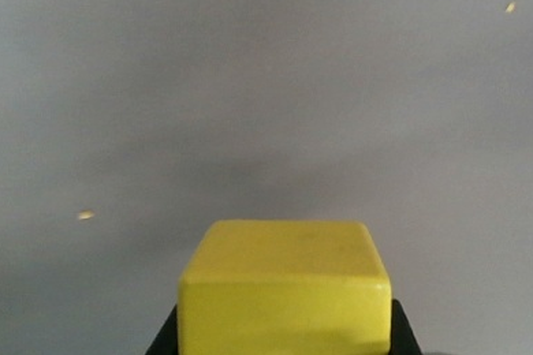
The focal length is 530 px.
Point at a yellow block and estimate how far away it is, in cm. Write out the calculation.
Position in the image: (284, 302)
Edge pixels: (179, 339), (388, 339)
Apparent size = 388 − 179 = 209 px
Physical size ≈ 5.0 cm
Distance from the camera = focal length × physical size ÷ apparent size = 530 × 5.0 ÷ 209 = 12.7 cm
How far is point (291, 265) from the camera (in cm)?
13.2
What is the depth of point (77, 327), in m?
0.318
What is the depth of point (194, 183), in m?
0.280
